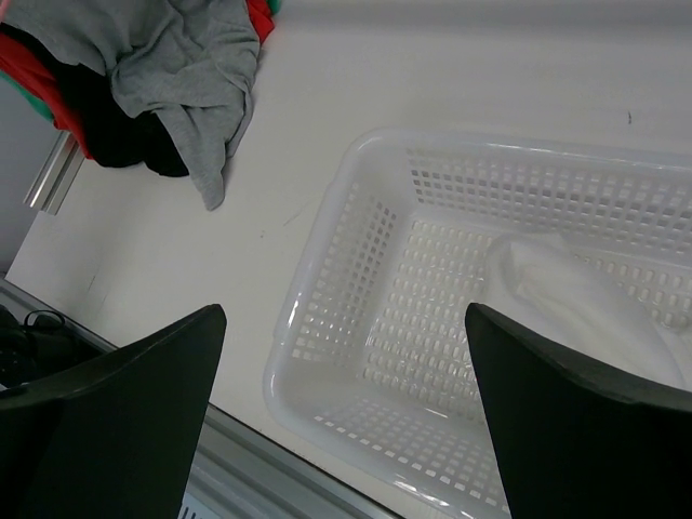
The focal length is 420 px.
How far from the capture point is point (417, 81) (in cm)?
49.6

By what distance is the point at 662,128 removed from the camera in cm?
38.3

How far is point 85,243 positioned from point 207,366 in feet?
2.051

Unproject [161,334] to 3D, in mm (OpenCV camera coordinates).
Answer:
(-49, 18, 112)

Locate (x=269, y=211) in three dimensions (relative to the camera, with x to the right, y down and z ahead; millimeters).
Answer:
(-96, -67, 523)

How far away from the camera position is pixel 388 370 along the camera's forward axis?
0.410 metres

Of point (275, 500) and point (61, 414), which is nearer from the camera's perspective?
point (61, 414)

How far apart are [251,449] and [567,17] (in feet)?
1.873

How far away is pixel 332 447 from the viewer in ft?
1.002

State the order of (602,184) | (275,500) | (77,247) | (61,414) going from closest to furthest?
(61,414), (602,184), (275,500), (77,247)

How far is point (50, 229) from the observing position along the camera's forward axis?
68.7 centimetres

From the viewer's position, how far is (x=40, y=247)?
2.246 feet

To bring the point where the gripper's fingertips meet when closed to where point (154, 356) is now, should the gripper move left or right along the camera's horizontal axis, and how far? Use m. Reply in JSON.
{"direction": "left", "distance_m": 0.044}

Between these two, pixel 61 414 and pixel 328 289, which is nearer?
pixel 61 414

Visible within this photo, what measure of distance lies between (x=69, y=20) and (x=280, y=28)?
0.265 m

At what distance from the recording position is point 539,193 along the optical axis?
34.3 cm

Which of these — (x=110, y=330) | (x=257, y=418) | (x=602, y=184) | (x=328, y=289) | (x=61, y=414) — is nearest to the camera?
(x=61, y=414)

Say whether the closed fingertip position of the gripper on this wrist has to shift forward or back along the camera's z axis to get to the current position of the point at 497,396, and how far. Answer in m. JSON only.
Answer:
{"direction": "back", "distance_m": 0.029}

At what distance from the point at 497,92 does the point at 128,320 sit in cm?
53.9

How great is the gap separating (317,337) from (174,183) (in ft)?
1.202

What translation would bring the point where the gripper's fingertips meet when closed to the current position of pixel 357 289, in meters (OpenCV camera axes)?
(0.011, 0.006, 0.258)

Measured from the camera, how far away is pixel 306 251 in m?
0.363

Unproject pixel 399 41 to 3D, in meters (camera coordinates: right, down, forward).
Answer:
(0.065, -0.279, 0.522)

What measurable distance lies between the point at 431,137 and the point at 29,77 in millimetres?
485

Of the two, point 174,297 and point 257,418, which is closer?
point 257,418

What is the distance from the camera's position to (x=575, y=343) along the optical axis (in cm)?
28.5

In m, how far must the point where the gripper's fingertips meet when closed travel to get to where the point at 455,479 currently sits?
0.206
